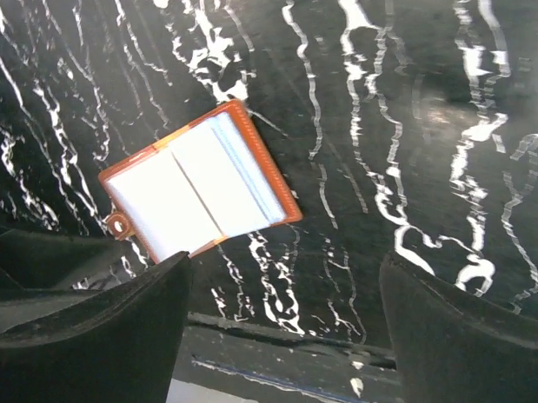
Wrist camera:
Does the wallet sit on the left-hand side of the gripper in this picture?
yes
How far does the wallet lie from the point of view of this shot? Answer in m. Use a full sentence.
The estimated depth of the wallet from the camera is 0.318 metres.
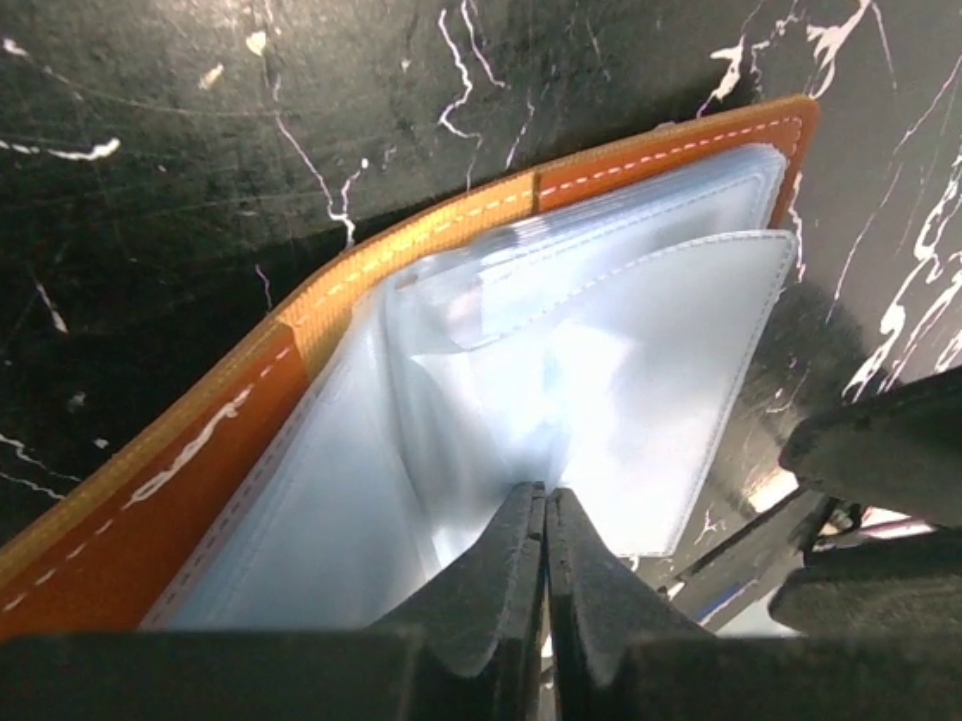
Does the brown cover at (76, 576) sit on the left-hand side of the gripper in this picture?
yes
How far does the brown cover lie from the point of view of this shot? Answer in m. Use a full sentence.
The estimated depth of the brown cover from the camera is 0.069 metres.
